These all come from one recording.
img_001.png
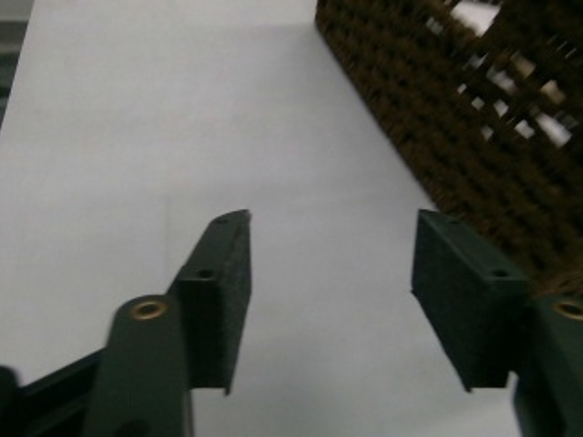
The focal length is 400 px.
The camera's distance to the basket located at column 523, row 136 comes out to 14.3 cm.
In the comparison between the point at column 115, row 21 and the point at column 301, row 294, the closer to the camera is the point at column 301, row 294.
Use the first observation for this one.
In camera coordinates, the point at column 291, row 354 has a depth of 14.0 cm.
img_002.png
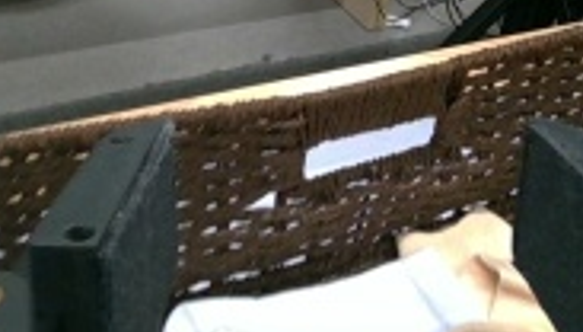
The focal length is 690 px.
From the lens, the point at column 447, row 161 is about 37.1 cm away.
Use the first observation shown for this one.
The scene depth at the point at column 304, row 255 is 16.7 cm.
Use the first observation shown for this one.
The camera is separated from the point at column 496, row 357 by 7.1 cm.
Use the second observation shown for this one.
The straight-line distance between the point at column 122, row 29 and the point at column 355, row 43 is 58.6 cm.
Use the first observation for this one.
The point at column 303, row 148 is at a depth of 21.0 cm.
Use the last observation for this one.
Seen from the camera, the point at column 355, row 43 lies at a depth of 175.1 cm.
